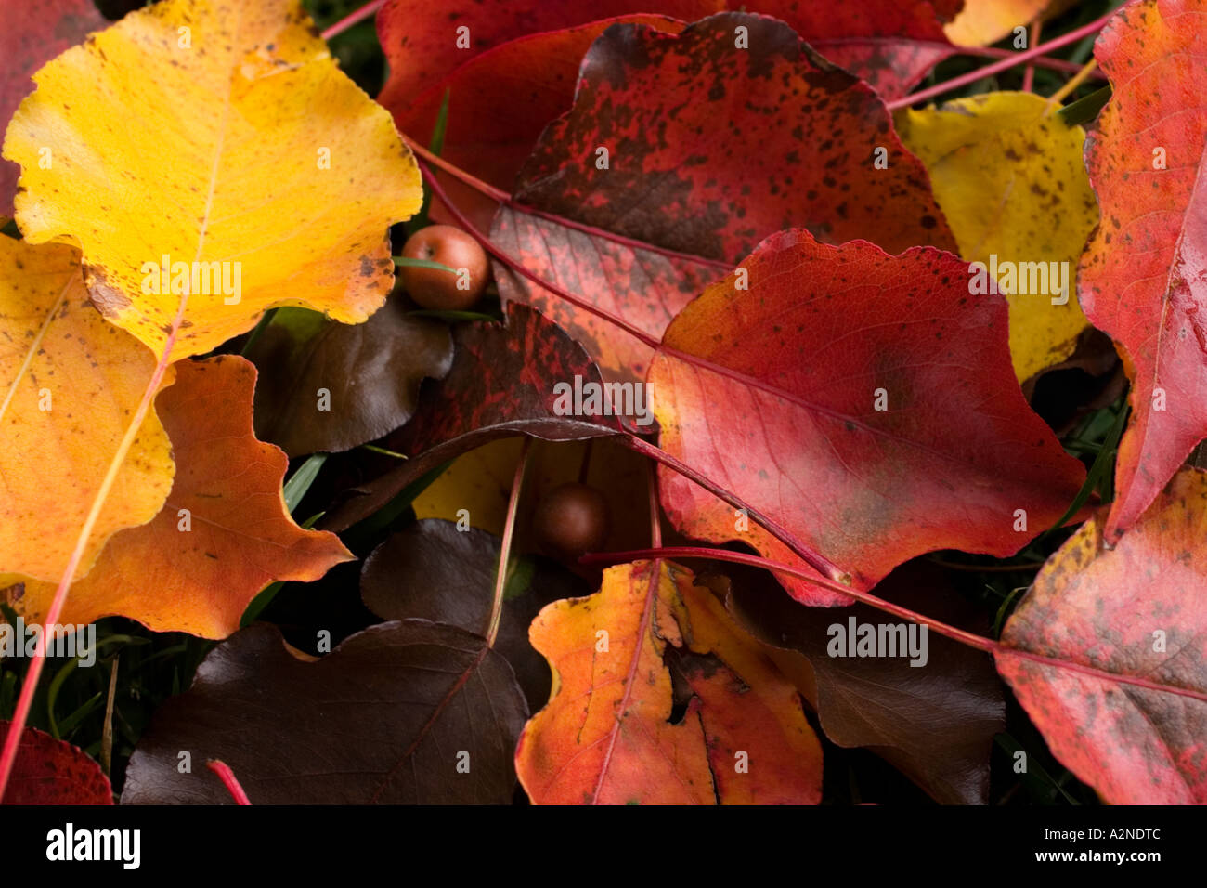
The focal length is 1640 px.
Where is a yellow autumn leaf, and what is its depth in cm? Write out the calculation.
Location: (1013, 208)
Edges: (972, 97), (1069, 356)
Size in the image = sqrt((1069 - 972)**2 + (356 - 97)**2) = 277 px
Real size ~ 4.0 cm
Depth = focal length * real size / size in the image = 1640 * 4.0 / 277 = 23.7 cm
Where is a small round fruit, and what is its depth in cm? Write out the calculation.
Location: (438, 280)
Edges: (419, 229), (470, 305)
Size in the image = sqrt((470 - 419)**2 + (305 - 229)**2) = 92 px
Real size ~ 1.3 cm
Depth = focal length * real size / size in the image = 1640 * 1.3 / 92 = 23.2 cm
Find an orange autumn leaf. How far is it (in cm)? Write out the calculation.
Location: (210, 515)
Edges: (140, 621), (253, 368)
Size in the image = sqrt((253 - 140)**2 + (621 - 368)**2) = 277 px
Real size ~ 3.5 cm
Depth = focal length * real size / size in the image = 1640 * 3.5 / 277 = 20.7 cm
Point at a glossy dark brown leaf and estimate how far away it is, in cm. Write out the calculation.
Location: (339, 722)
Edges: (140, 743), (524, 707)
Size in the image = sqrt((524 - 140)**2 + (743 - 707)**2) = 386 px
Real size ~ 4.8 cm
Depth = focal length * real size / size in the image = 1640 * 4.8 / 386 = 20.4 cm
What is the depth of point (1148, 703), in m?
0.202
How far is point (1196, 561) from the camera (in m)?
0.207
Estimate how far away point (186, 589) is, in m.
0.205
